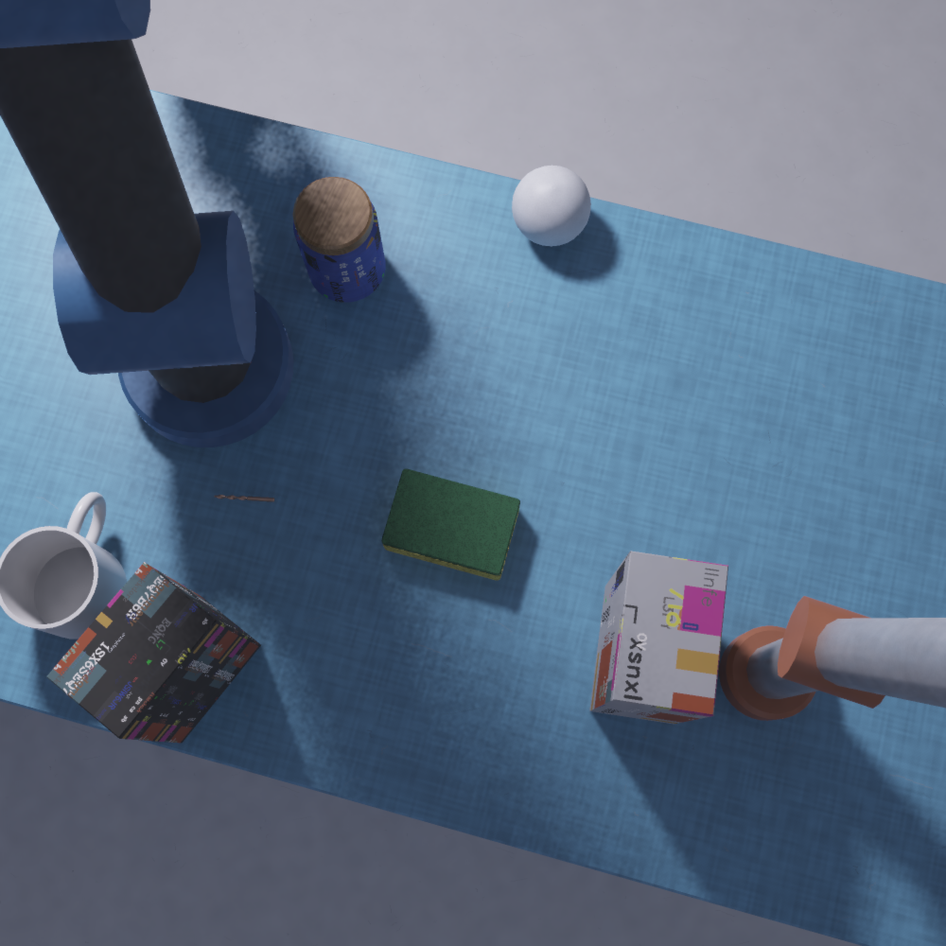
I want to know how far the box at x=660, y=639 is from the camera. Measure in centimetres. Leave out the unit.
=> 77.0
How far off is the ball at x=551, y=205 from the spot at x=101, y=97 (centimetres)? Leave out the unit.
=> 42.2
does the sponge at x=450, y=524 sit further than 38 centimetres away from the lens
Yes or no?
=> Yes
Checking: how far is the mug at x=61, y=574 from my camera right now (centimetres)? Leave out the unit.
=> 94.1
